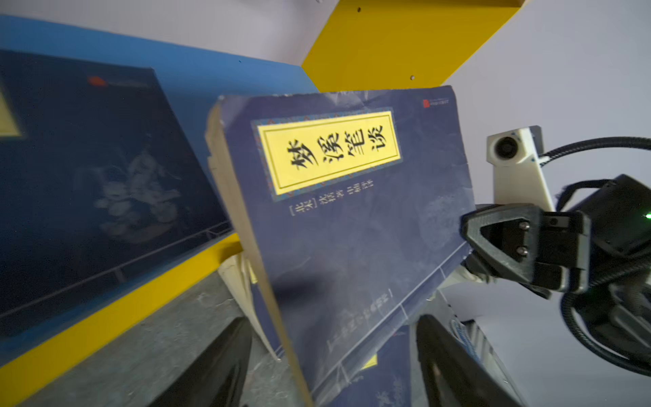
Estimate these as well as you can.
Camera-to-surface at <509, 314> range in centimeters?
~60.9 cm
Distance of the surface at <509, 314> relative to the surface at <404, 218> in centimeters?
~69.2 cm
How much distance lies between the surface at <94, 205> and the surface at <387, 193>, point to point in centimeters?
~16.2 cm
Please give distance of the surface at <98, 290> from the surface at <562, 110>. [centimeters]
~74.8 cm
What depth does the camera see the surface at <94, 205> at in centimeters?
~12.3 cm
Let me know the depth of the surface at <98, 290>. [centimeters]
~11.2 cm
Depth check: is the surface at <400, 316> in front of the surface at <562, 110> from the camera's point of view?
yep
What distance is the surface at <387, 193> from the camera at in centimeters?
~13.5 cm
